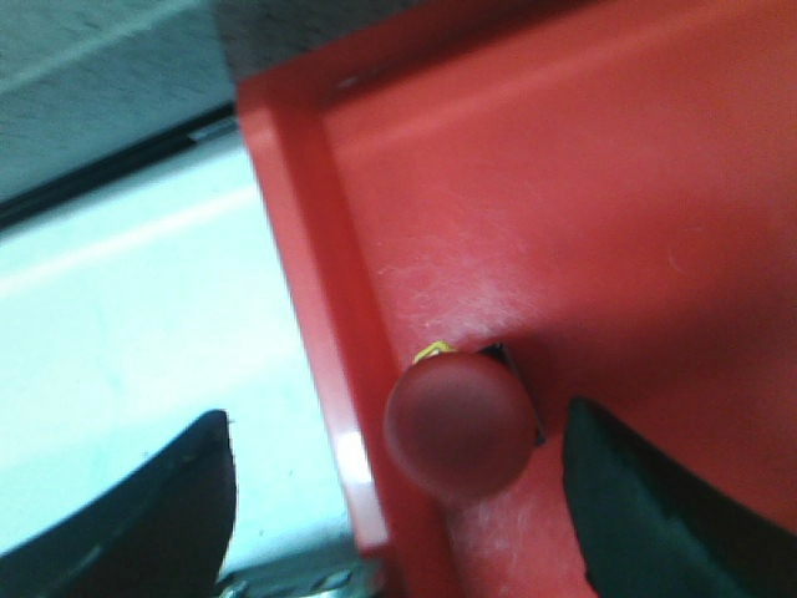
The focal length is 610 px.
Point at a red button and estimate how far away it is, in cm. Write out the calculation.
Pixel: (457, 425)
Edge pixels: (422, 357), (499, 493)
Size in the image = sqrt((499 - 422)^2 + (493 - 357)^2) = 156 px
True size ≈ 3.7 cm
Depth = focal length * true size / size in the image = 610 * 3.7 / 156 = 14.5 cm
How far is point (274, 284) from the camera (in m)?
0.251
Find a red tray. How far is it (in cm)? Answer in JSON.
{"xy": [598, 187], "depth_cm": 22.3}
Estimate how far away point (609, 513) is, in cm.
9.5
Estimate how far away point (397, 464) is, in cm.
15.6
